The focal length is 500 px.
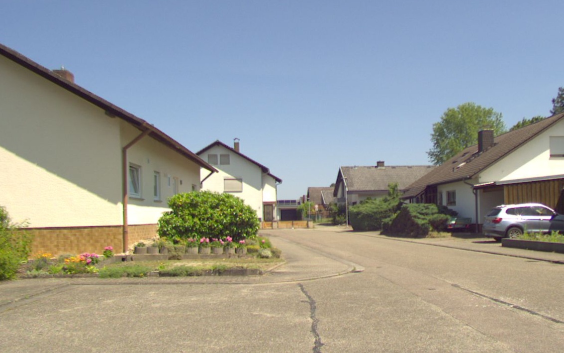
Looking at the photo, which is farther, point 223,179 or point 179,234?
point 223,179

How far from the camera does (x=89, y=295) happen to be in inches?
392

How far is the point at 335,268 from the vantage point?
46.3ft

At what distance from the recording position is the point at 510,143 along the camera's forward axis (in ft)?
97.1

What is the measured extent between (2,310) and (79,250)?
24.1ft

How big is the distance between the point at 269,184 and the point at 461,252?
42.5m

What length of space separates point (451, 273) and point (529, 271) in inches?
71.4

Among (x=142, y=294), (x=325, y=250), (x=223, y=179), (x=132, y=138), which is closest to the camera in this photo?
(x=142, y=294)

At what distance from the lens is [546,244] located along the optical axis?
17.1 m

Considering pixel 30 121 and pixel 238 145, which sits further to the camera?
pixel 238 145

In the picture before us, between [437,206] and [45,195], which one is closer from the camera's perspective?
[45,195]

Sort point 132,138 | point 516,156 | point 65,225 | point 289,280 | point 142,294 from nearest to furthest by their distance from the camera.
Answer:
point 142,294, point 289,280, point 65,225, point 132,138, point 516,156

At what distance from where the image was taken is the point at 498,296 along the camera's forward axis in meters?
8.55

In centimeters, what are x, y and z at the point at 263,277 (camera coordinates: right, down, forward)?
(-45, 243, 1229)

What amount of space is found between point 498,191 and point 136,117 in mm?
21190

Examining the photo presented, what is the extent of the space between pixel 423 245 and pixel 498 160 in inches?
306

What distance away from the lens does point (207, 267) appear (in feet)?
45.7

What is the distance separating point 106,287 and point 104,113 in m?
6.49

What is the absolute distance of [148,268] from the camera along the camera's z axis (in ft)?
42.1

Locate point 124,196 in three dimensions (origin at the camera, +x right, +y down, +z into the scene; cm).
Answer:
(-485, 64, 1580)

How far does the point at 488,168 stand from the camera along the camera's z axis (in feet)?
91.0

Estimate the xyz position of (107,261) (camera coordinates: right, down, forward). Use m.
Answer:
(-4.91, 2.36, 14.36)

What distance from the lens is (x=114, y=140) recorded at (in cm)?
1582
